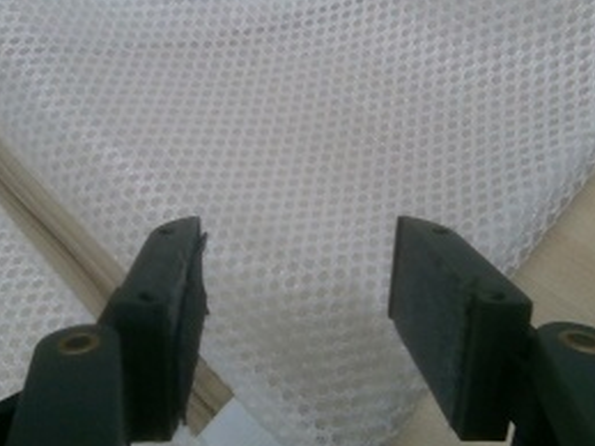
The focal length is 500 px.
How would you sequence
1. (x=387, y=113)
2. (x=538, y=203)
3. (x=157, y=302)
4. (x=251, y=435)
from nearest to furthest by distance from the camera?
(x=157, y=302) → (x=251, y=435) → (x=538, y=203) → (x=387, y=113)

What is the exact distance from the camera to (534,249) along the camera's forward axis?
0.485 feet

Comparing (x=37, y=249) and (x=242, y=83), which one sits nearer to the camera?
(x=37, y=249)

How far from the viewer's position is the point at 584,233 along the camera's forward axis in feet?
0.490

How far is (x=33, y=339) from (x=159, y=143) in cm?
7.4

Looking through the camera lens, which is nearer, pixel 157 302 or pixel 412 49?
pixel 157 302

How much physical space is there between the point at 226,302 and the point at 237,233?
0.86 inches

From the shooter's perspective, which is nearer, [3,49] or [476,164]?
[476,164]

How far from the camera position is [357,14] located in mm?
190

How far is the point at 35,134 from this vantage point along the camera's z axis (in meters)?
0.170

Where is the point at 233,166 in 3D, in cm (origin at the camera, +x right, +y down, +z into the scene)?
(-2.2, -1.9, 16.4)

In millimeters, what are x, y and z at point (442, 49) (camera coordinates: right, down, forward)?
(51, -61, 182)

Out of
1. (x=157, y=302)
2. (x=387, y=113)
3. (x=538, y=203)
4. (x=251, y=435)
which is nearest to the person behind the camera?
(x=157, y=302)

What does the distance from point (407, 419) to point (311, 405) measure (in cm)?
2.4

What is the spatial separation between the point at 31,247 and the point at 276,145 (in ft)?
0.287

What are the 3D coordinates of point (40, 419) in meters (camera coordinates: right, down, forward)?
(-0.027, 0.021, 0.050)

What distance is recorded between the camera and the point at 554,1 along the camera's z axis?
17.7 centimetres

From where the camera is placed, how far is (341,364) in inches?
5.26

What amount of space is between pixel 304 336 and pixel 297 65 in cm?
10.0

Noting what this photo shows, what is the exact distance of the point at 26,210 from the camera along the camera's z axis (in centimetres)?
16.3

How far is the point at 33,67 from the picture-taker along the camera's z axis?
0.590 feet

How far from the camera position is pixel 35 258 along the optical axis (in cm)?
15.4

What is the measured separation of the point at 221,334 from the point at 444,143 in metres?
0.092
